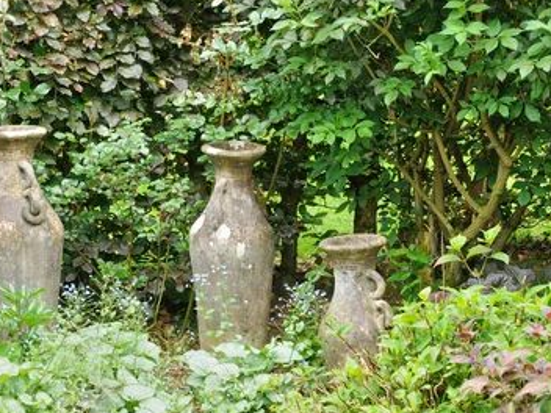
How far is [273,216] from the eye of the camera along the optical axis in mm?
6107

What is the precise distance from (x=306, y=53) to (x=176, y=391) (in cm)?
160

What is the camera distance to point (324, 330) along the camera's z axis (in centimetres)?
474

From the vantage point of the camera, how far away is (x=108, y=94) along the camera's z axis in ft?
18.8

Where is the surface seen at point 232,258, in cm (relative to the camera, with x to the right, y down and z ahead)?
(-18, 22, 521)

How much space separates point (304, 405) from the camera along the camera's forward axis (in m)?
4.18

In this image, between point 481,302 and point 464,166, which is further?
point 464,166

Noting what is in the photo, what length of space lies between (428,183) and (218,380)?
189cm

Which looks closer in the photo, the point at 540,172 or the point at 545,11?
the point at 545,11

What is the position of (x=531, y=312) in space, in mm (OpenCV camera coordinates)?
(746, 308, 3617)

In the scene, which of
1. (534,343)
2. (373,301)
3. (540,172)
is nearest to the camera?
(534,343)

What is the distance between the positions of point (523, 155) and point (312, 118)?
99 cm

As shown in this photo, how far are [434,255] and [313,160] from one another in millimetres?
729

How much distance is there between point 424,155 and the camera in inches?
228

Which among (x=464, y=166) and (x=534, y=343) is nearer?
(x=534, y=343)

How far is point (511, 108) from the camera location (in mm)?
5244

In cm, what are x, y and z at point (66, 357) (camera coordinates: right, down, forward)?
(-73, 53, 424)

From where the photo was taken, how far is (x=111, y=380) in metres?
4.28

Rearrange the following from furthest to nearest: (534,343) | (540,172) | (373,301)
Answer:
(540,172), (373,301), (534,343)

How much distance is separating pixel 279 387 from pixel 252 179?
4.32 ft

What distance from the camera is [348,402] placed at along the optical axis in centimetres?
384

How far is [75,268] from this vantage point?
5756 mm

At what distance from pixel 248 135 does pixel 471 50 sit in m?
1.43
